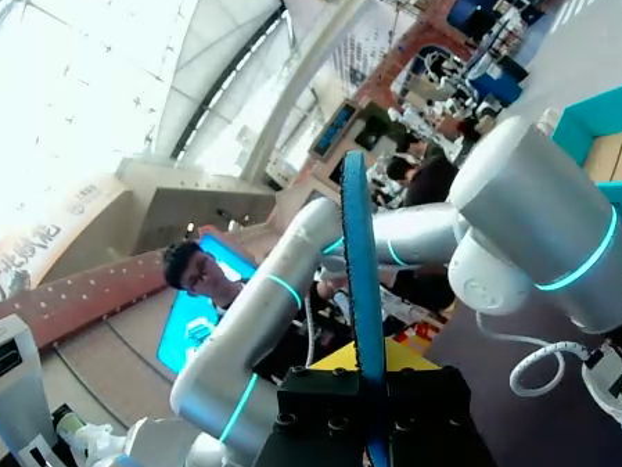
Let me know the depth of the surface at [155, 316].
(A) 1.09 metres
(B) 3.10 metres
(C) 2.18 metres
(D) 1.54 metres
Answer: (B)
How far into the scene is the surface at [270, 40], counting from the camera?
(A) 9.58 metres
(B) 4.39 metres
(C) 6.48 metres
(D) 2.97 metres
Answer: (C)
What is the true 3D distance from the surface at [178, 35] to the surface at [155, 194]?
(A) 5.13 metres
(B) 3.34 metres
Answer: (B)
Is the surface at [572, 50] nearer the camera than the surface at [478, 358] is?
(A) No
(B) Yes
Answer: (A)
So how far away from us is the surface at [178, 35] in this picture?
(A) 2.13 metres
(B) 4.63 metres
Answer: (B)
